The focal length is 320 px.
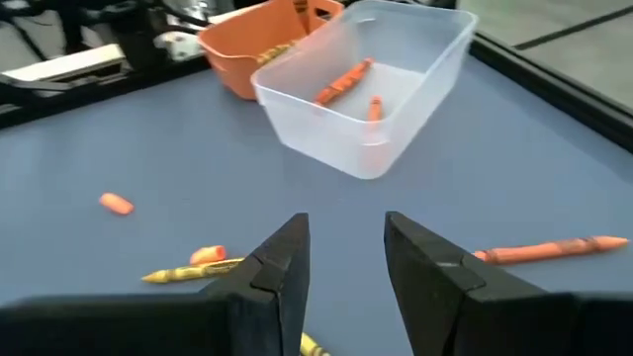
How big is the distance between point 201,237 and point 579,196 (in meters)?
0.276

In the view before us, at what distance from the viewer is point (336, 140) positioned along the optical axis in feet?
0.793

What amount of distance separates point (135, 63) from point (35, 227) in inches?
9.01

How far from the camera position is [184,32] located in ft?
1.401

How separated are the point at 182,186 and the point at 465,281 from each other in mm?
266

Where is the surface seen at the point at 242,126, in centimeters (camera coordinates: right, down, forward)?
(-7.6, -5.3, 33.2)

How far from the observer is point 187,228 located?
0.251m

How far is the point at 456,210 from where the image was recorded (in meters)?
0.231

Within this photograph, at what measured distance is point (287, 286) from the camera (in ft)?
0.220

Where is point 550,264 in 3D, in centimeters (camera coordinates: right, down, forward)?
(14.4, 5.4, 19.5)

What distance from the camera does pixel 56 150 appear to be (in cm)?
34.7

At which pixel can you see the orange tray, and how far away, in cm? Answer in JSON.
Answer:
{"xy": [259, 41], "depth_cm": 41.0}

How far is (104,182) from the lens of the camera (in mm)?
301

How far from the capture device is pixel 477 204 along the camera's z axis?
0.761 feet

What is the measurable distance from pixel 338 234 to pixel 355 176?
0.057 meters

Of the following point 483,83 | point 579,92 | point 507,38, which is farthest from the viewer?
point 507,38

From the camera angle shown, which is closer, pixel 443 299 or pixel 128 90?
pixel 443 299

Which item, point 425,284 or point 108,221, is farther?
point 108,221
